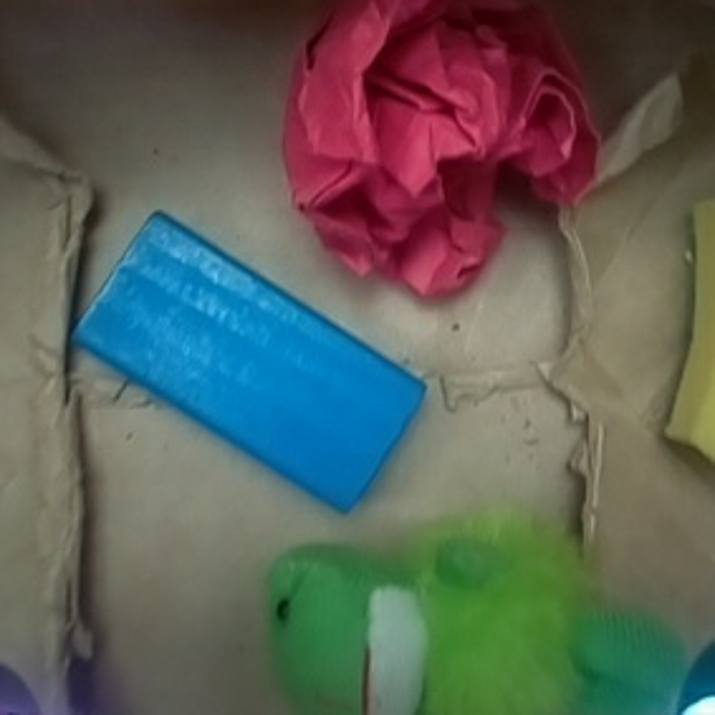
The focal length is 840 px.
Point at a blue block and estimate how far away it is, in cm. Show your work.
Pixel: (183, 319)
Endpoints: (111, 273), (387, 452)
Size in the image = sqrt((387 - 111)**2 + (452 - 273)**2) = 329 px
Real size ~ 6.2 cm
Distance = focal length * real size / size in the image = 840 * 6.2 / 329 = 15.8 cm
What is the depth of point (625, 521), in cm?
17.6
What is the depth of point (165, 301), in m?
0.16
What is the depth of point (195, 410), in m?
0.16
